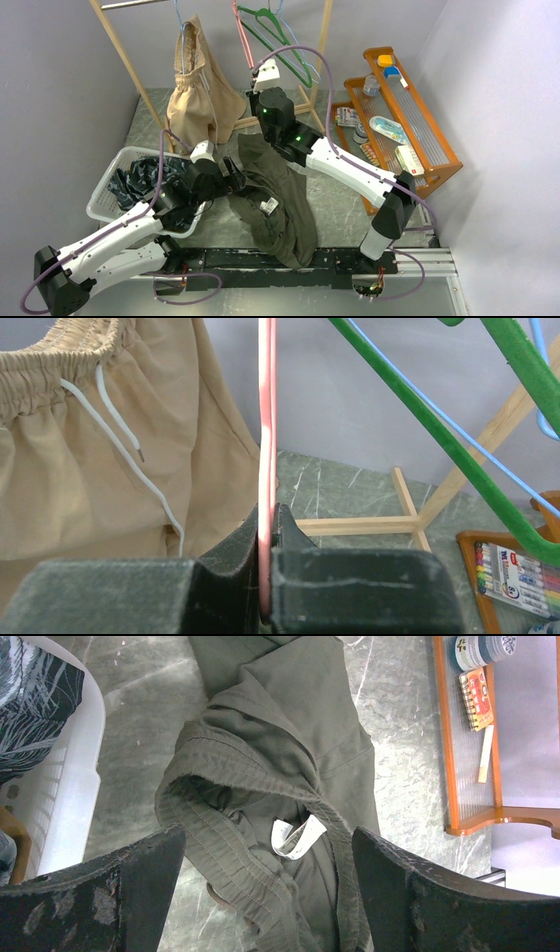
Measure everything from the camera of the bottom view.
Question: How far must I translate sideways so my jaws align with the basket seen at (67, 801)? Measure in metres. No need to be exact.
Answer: 0.10 metres left to line up with the basket seen at (67, 801).

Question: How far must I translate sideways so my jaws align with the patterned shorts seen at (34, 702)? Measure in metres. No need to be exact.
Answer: 0.10 metres left to line up with the patterned shorts seen at (34, 702).

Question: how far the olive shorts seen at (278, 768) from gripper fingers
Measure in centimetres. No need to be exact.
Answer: Approximately 15 centimetres.

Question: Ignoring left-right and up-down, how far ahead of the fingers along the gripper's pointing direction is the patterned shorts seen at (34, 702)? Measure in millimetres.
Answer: Around 28 millimetres forward.

